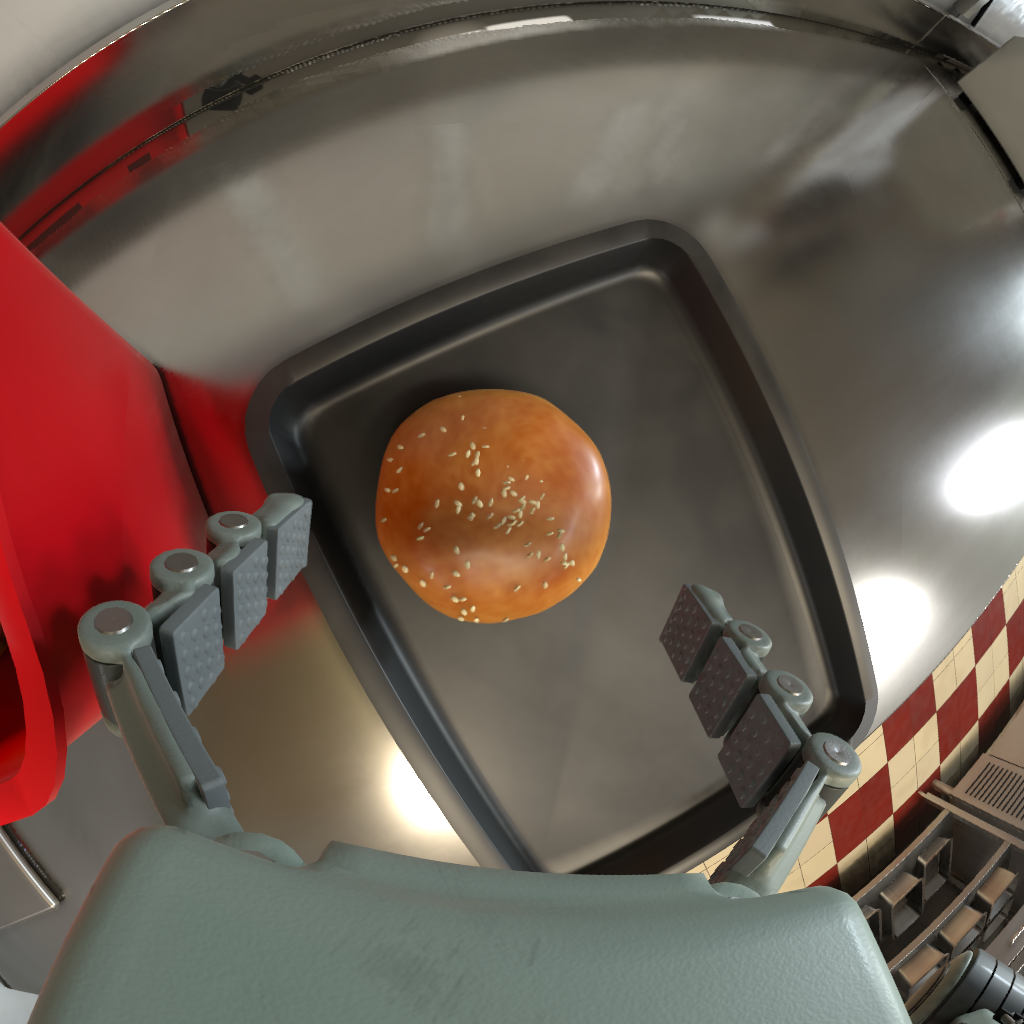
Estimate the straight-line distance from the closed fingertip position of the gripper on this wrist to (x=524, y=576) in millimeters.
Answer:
52

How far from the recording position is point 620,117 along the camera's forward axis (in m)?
0.265

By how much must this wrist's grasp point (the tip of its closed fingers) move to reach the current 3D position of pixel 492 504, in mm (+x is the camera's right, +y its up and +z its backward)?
(-3, 22, -45)

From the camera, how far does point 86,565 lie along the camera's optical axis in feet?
0.353

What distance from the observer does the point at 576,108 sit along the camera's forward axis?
10.30 inches

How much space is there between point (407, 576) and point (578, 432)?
0.311 feet

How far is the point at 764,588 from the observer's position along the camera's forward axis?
264mm

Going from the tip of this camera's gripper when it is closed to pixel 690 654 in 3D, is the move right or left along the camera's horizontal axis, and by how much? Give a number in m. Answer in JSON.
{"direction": "right", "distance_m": 0.057}

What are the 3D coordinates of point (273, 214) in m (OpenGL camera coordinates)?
(-0.144, 0.179, -0.238)

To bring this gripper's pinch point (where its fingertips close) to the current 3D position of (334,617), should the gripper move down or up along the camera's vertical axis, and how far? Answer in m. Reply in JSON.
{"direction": "down", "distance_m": 0.028}

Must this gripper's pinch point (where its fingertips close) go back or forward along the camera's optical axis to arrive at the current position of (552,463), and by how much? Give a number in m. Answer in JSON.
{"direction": "forward", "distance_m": 0.051}

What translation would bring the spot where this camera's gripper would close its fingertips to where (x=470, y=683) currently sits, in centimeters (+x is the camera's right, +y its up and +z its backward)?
(-1.6, -6.9, -9.5)

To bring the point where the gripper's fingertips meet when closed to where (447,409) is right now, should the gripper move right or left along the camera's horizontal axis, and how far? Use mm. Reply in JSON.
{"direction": "left", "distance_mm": 22}

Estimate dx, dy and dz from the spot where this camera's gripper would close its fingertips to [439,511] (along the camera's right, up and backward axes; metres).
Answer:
(-0.023, 0.019, -0.043)

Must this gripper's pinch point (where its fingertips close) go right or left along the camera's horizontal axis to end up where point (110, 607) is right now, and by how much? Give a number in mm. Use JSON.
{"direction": "left", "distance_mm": 68}

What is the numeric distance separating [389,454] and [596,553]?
98 millimetres

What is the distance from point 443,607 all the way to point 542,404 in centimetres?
9.5

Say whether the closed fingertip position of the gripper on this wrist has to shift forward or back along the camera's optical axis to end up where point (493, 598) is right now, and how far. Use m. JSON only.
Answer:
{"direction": "forward", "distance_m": 0.052}

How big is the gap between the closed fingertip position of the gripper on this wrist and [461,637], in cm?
10.7

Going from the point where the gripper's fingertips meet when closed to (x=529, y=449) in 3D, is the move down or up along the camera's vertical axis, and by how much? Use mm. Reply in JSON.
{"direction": "up", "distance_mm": 44}
